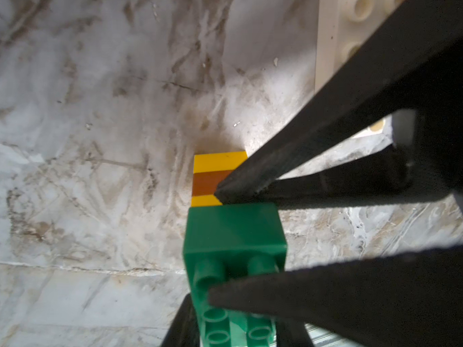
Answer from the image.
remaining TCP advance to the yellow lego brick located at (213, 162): 5.5 centimeters
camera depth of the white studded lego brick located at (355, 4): 9.8 centimeters
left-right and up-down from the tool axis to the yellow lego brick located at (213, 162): Left by 1.4 centimeters and up by 3.6 centimeters
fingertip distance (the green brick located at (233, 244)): 4.1 centimeters
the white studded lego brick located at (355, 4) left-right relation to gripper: Right
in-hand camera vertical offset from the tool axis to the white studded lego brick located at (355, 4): Up by 10.5 centimeters
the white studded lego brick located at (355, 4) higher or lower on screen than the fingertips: Higher
